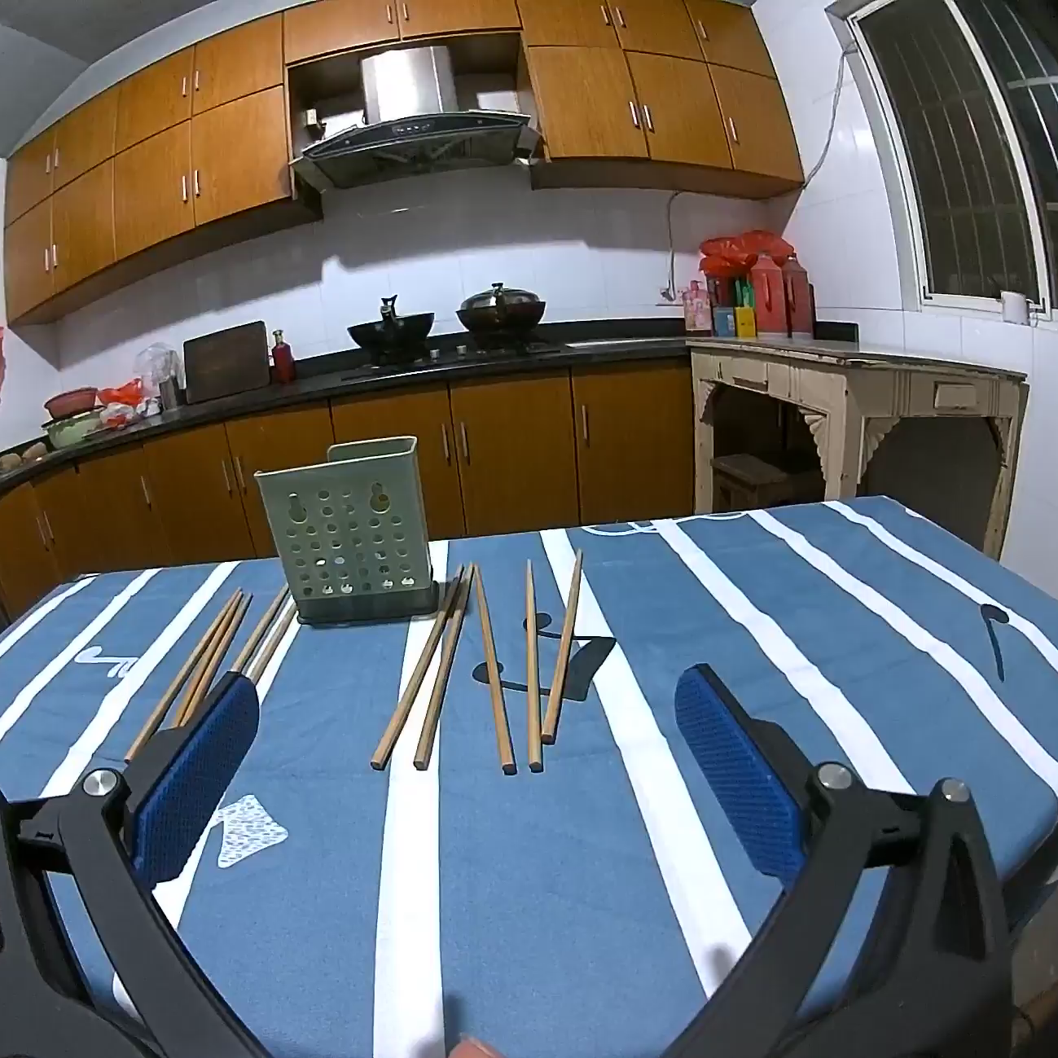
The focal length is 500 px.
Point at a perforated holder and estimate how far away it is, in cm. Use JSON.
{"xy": [349, 527], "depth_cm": 40.1}
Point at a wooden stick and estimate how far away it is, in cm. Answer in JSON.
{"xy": [575, 582], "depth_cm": 44.9}
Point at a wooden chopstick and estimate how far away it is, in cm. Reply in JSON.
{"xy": [462, 590], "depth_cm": 45.8}
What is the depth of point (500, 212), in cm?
177.6
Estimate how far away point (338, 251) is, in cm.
182.8
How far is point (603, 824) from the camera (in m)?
0.213
